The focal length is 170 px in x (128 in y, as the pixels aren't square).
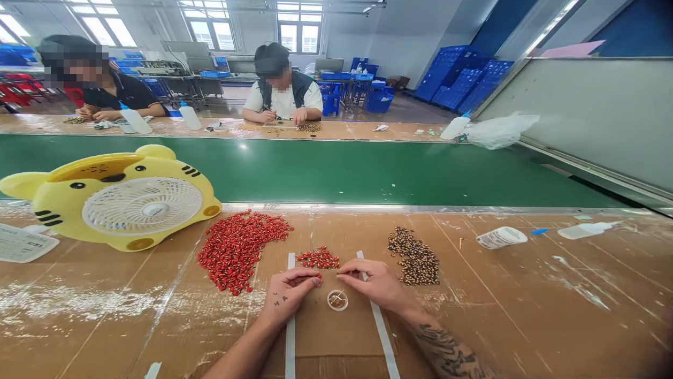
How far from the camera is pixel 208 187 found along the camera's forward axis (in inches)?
14.25

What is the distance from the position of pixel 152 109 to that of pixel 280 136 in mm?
972

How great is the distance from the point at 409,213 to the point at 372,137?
2.304ft

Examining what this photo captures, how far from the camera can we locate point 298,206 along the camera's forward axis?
52.2 cm

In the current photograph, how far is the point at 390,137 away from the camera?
3.658 ft

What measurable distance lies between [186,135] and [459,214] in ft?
4.623

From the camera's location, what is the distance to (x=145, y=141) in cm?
77.7

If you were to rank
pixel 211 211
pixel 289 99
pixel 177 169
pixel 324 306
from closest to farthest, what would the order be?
1. pixel 177 169
2. pixel 324 306
3. pixel 211 211
4. pixel 289 99

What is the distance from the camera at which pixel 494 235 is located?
520 mm

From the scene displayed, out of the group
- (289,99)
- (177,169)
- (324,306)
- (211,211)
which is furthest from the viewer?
(289,99)

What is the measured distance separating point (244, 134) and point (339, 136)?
573 millimetres

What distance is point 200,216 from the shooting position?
1.283 ft

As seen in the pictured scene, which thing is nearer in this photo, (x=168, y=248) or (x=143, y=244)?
(x=143, y=244)

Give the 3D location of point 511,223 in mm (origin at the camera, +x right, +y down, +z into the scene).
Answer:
(530, 142, 647)

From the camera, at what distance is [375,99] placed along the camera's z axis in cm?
377.0

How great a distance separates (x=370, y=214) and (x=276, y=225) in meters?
0.289

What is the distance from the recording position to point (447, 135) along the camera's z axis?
1.205 metres

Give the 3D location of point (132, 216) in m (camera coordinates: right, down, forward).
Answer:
(-0.403, 0.073, 0.258)

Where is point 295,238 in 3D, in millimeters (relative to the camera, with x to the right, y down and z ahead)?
(-111, 172, 436)

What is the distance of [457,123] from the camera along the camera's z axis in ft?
3.771

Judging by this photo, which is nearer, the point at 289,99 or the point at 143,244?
the point at 143,244

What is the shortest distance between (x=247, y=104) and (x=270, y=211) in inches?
46.59

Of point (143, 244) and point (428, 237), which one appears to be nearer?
point (143, 244)
